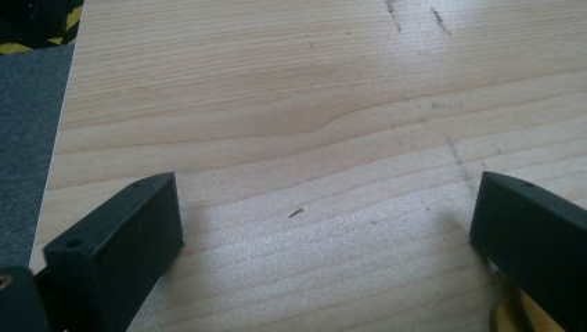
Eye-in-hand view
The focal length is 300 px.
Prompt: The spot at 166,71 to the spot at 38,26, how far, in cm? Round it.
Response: 137 centimetres.

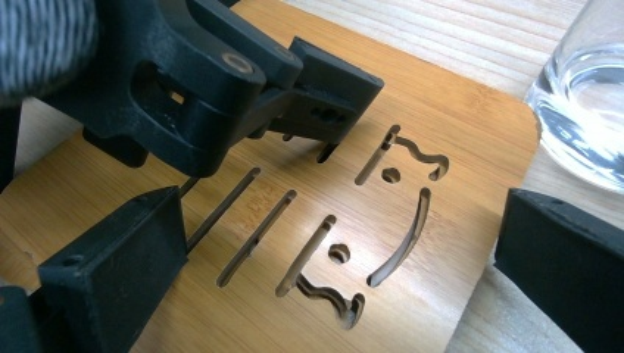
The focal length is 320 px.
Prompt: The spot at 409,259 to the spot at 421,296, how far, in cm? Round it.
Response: 1 centimetre.

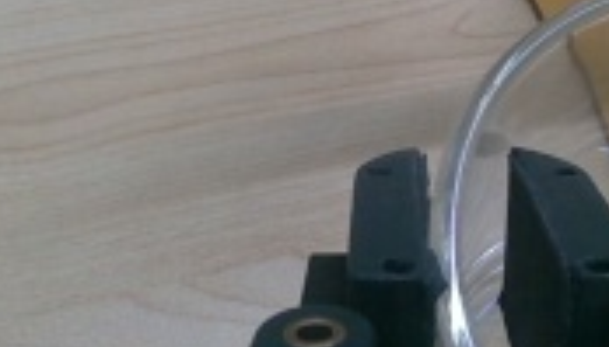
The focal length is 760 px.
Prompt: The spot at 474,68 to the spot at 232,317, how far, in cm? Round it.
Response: 9 centimetres.

